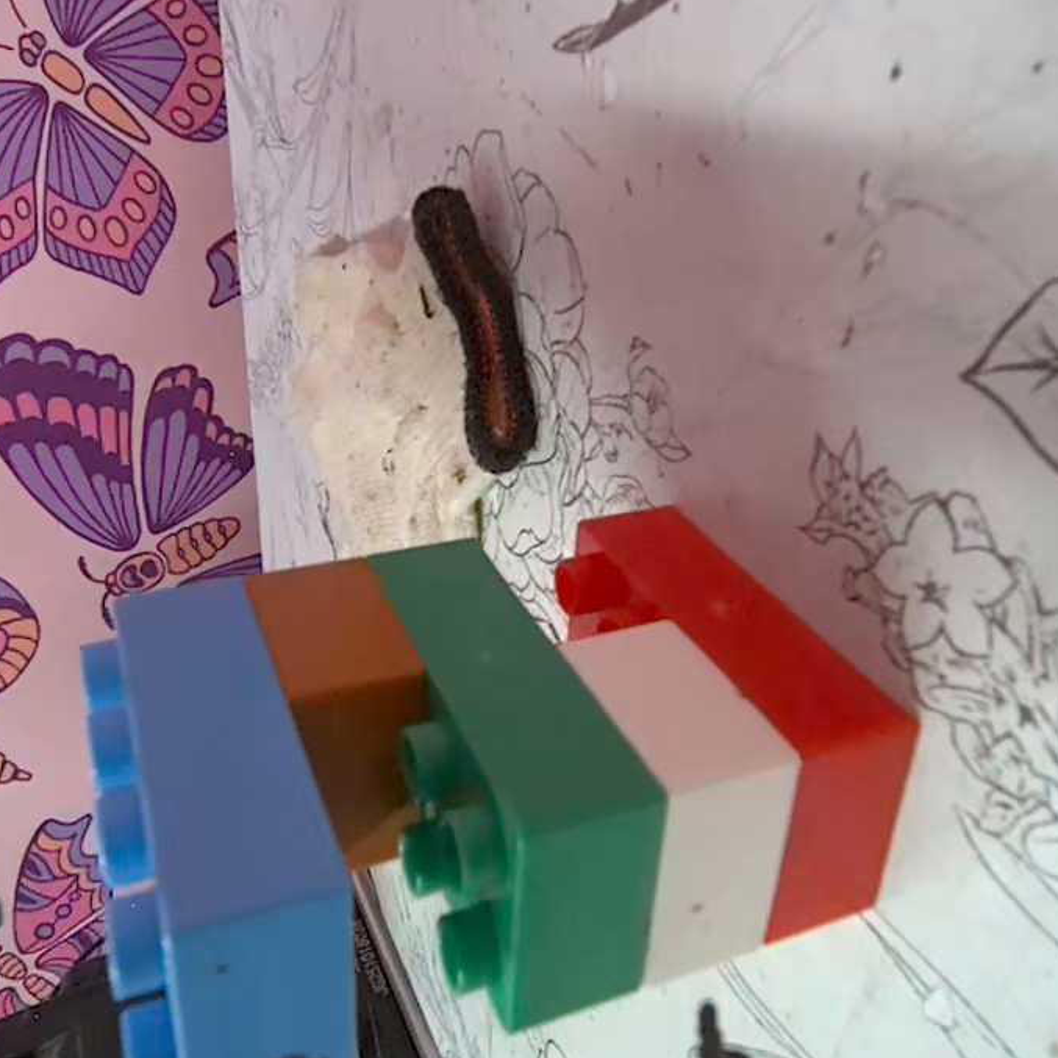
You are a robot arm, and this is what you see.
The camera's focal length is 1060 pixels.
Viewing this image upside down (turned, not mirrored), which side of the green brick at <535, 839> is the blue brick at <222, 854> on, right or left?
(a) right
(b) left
a
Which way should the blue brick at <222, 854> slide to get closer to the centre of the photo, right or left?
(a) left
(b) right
b
